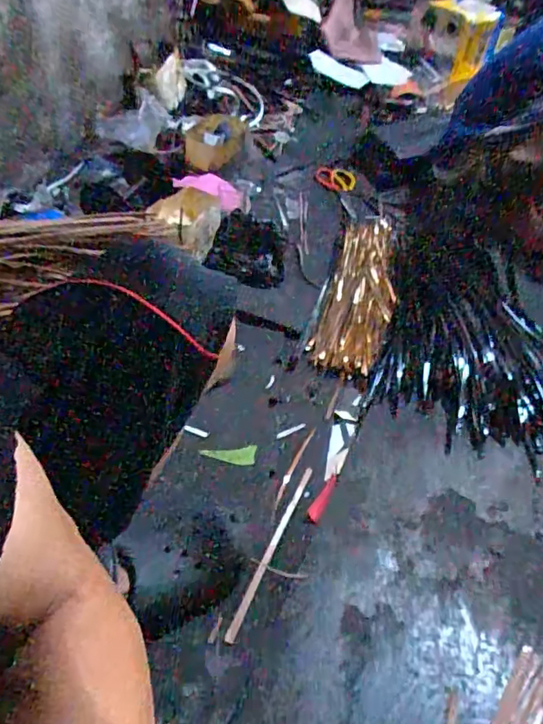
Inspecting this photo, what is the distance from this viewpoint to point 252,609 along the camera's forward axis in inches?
23.69

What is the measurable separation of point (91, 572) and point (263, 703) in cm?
31.1

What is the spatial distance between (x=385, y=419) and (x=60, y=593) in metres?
0.573

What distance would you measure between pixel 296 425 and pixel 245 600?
256 millimetres

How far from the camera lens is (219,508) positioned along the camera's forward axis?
675 millimetres

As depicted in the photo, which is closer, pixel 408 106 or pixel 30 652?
pixel 30 652

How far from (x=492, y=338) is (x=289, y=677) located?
0.605 m

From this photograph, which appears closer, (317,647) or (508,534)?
(317,647)

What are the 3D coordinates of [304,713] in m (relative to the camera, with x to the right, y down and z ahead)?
(0.034, 0.333, 0.537)

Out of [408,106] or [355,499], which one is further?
[408,106]

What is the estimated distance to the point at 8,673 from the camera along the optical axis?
0.302 meters

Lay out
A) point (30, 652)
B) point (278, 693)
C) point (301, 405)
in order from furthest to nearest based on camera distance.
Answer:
1. point (301, 405)
2. point (278, 693)
3. point (30, 652)

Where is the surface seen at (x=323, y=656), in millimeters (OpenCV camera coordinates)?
(56, 299, 569)

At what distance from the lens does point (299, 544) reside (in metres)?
0.648

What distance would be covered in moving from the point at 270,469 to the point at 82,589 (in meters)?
0.421

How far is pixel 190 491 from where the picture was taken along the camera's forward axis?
0.683 metres

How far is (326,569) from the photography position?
62.7cm

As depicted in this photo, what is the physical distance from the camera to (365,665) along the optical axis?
559 millimetres

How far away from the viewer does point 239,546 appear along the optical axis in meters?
0.646

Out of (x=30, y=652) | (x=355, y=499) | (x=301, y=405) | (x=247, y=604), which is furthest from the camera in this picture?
(x=301, y=405)

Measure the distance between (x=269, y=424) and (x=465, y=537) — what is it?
0.986ft

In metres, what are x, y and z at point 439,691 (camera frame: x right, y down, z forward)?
(0.168, 0.323, 0.542)

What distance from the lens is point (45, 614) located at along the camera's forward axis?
1.006ft
